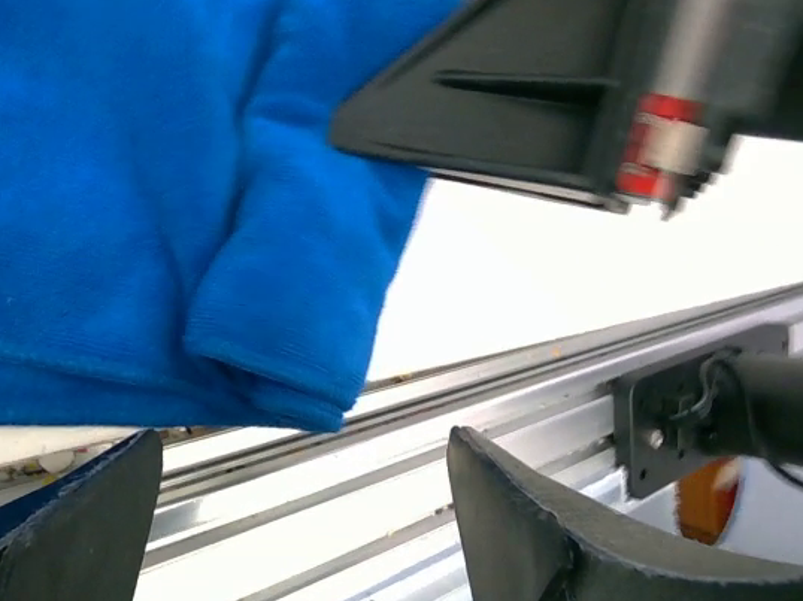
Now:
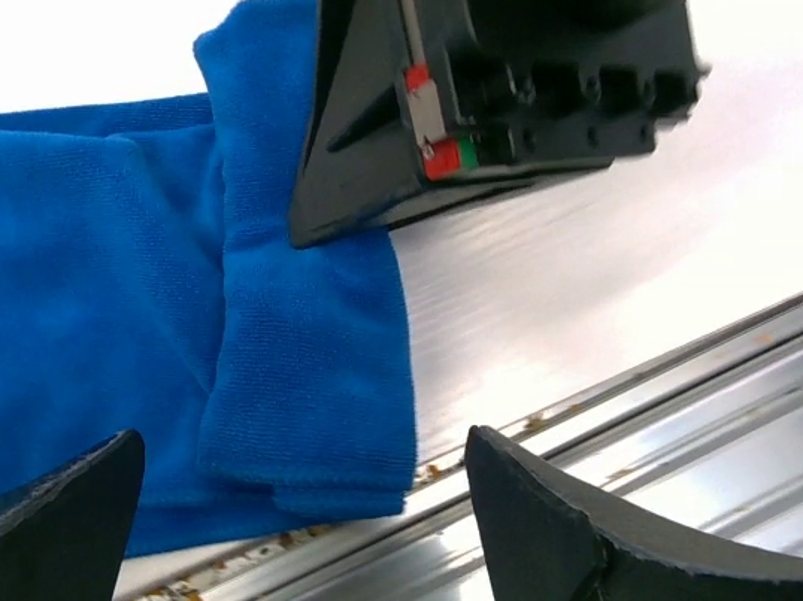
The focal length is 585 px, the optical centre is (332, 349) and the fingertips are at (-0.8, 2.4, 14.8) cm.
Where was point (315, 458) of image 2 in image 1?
[321, 366]
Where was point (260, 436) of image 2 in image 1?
[283, 329]
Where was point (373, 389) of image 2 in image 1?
[368, 313]
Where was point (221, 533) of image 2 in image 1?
[122, 416]
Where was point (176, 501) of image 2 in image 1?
[109, 374]
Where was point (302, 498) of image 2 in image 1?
[289, 401]
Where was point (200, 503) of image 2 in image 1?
[136, 381]
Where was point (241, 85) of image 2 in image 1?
out of view
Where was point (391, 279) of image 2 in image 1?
[409, 218]
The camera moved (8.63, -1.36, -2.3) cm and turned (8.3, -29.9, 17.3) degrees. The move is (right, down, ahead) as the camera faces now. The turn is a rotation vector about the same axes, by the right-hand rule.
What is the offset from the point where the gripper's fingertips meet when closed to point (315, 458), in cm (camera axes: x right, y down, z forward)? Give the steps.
In image 1: (321, 366)
Lens distortion: small
Corrected for the turn = (321, 366) rotated by (-8.3, 29.9, -17.3) degrees = (673, 412)
Parallax in x = 673 - 315 = 358 px
Pixels from centre = 673 - 332 = 341 px
Depth = (focal length * move right - pixels from centre * move ahead) / parallax = (585 * 8.63 - 341 * (-2.3)) / 358 = (5048.55 - (-784.3)) / 358 = 5832.85 / 358 = 16.3 cm
Right of the camera = (x - centre x) * depth / focal length = (315 - 332) * 16.3 / 585 = -0.5 cm
Down from the camera = (y - centre y) * depth / focal length = (458 - 349) * 16.3 / 585 = 3.0 cm
Offset = (right, down, depth) - fingertips = (-0.5, 3.0, 16.3) - (-0.8, 2.4, 14.8) = (0.3, 0.6, 1.5) cm
Between the fingers? maybe
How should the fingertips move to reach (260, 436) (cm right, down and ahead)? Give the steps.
In image 1: (283, 329)
Lens distortion: small
Corrected for the turn = (283, 329) rotated by (-8.3, 29.9, -17.3) degrees = (612, 384)
Parallax in x = 612 - 260 = 352 px
Pixels from centre = 612 - 332 = 280 px
Depth = (focal length * move right - pixels from centre * move ahead) / parallax = (585 * 8.63 - 280 * (-2.3)) / 352 = (5048.55 - (-644)) / 352 = 5692.55 / 352 = 16.2 cm
Right of the camera = (x - centre x) * depth / focal length = (260 - 332) * 16.2 / 585 = -2.0 cm
Down from the camera = (y - centre y) * depth / focal length = (436 - 349) * 16.2 / 585 = 2.4 cm
Offset = (right, down, depth) - fingertips = (-2.0, 2.4, 16.2) - (-0.8, 2.4, 14.8) = (-1.2, 0.0, 1.4) cm
Between the fingers? maybe
